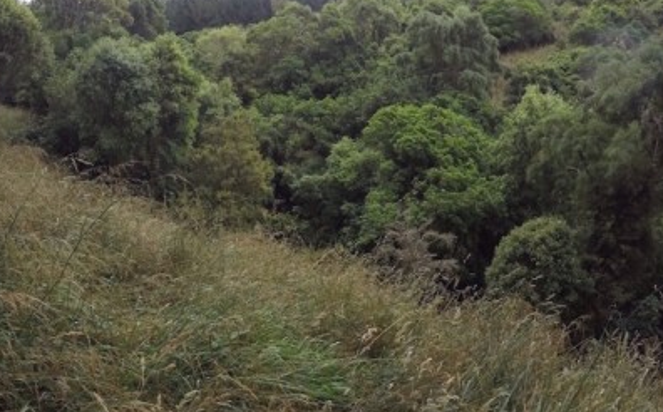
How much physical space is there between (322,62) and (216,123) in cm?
1273

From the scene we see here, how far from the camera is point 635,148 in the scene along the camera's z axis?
46.9 ft

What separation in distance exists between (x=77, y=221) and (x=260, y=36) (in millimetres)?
34747

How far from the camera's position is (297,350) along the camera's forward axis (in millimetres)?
2789

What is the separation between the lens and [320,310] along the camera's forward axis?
3.35 m

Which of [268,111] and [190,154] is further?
[268,111]

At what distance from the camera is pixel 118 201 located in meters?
4.26

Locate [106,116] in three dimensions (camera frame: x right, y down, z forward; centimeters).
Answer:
(-676, -268, 2230)

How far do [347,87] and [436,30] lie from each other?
569 centimetres

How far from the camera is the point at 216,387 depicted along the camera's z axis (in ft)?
7.66

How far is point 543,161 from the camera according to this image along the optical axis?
18.3m

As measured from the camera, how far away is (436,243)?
647 inches

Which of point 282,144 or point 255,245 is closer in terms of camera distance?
point 255,245

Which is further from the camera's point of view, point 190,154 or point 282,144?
point 282,144

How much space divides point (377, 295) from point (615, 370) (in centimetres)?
109

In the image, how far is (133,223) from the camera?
391cm

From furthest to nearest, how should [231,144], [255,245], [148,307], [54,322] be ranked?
[231,144] > [255,245] > [148,307] > [54,322]

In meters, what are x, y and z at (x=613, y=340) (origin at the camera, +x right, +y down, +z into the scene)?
(1.62, 0.77, 4.57)

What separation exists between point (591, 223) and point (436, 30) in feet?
55.0

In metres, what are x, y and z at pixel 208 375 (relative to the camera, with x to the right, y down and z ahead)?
(-0.40, 0.55, 2.45)

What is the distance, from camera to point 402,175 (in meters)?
23.6

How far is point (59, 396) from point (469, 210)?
19549mm

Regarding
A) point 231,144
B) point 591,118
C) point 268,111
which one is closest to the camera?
point 591,118
